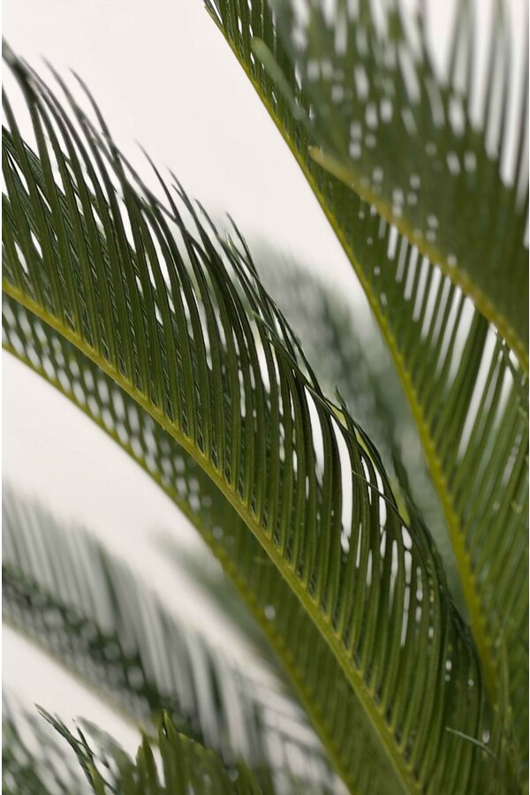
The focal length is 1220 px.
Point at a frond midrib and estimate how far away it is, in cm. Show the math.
Location: (412, 400)
Edges: (210, 13), (491, 697)
Span in the image = sqrt((491 - 210)**2 + (697 - 13)**2) = 739 px
Real span ~ 36.0 cm
Depth = focal length * real span / span in the image = 1220 * 36.0 / 739 = 59.4 cm
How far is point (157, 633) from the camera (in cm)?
77.4
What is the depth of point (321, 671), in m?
0.66
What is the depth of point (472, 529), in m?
0.59
